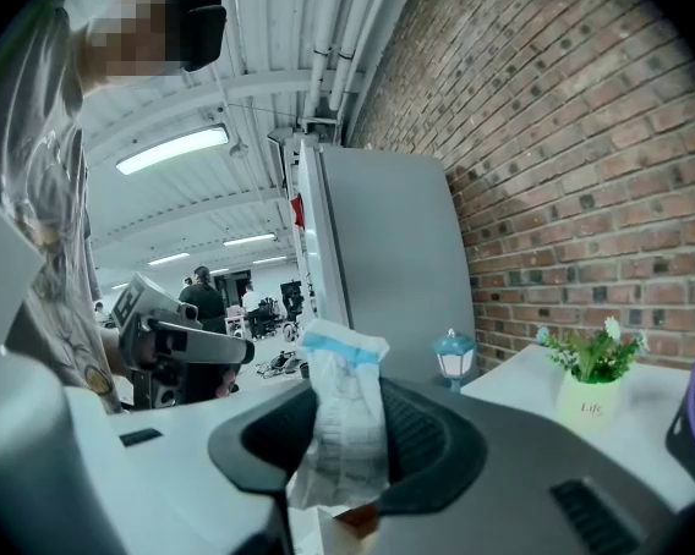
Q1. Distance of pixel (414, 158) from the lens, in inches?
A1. 23.9 in

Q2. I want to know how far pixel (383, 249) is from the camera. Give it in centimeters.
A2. 53.9 cm

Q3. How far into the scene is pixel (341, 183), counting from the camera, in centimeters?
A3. 52.7 cm

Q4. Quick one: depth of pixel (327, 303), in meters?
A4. 0.493 m

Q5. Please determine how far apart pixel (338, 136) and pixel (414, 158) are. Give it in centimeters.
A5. 135.7 cm

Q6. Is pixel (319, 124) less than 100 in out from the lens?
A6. yep

